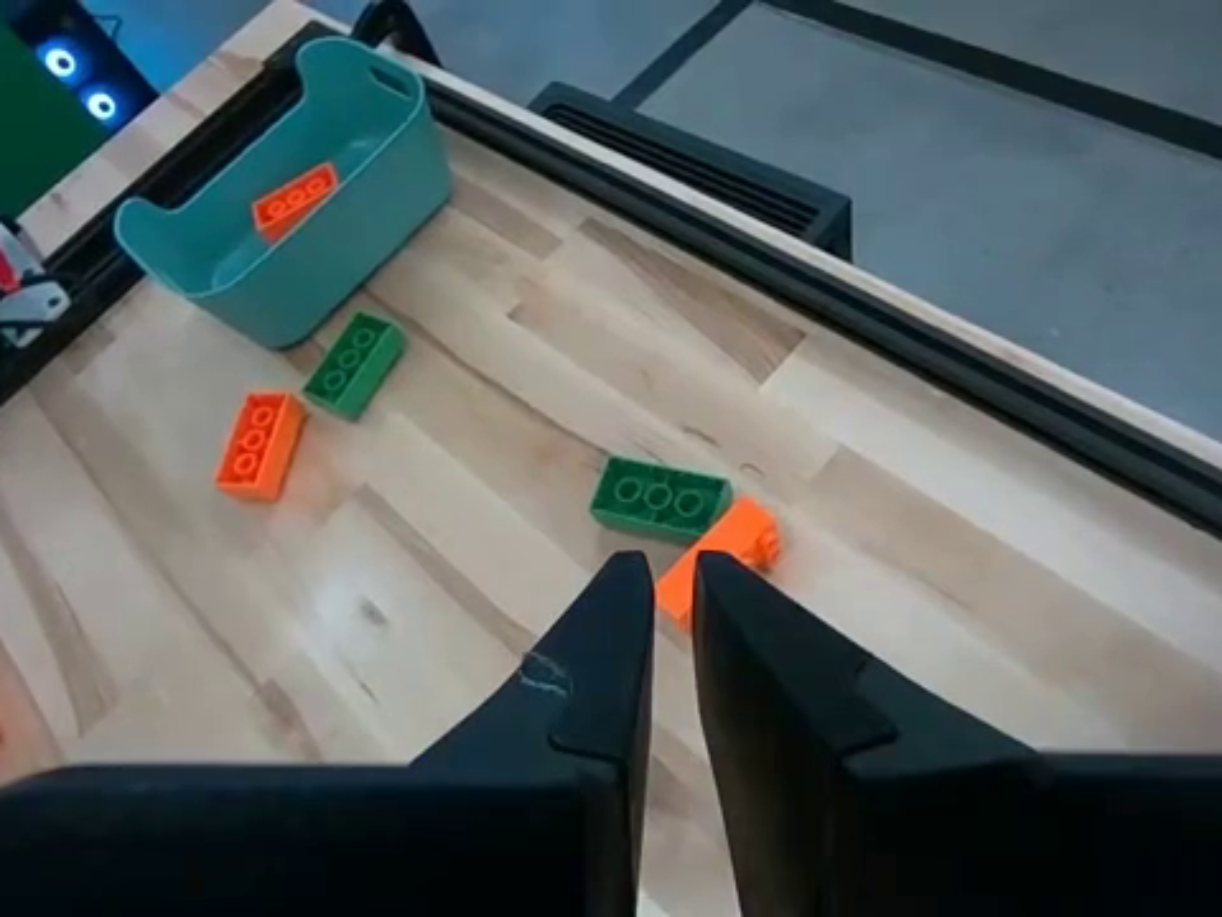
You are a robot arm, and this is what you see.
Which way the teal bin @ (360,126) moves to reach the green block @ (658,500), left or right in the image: right.
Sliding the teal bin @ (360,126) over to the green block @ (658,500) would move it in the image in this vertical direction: down.
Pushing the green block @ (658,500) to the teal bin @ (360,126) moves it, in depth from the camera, farther
